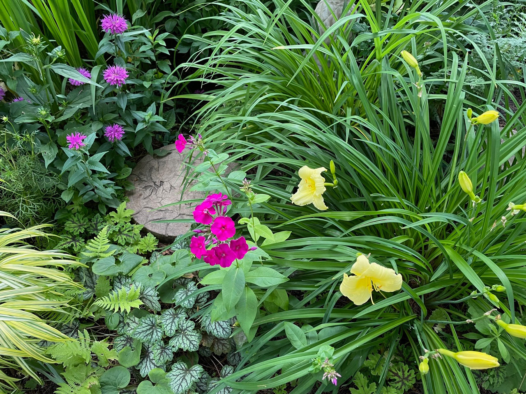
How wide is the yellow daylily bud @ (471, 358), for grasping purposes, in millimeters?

24 millimeters.

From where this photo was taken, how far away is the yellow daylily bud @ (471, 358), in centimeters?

69 centimeters.

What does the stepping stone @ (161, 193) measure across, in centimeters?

27 centimeters.

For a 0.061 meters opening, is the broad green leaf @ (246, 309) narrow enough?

Yes.

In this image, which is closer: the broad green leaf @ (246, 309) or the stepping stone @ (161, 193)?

The broad green leaf.

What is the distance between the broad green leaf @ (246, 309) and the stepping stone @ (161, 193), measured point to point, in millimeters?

652 millimeters.

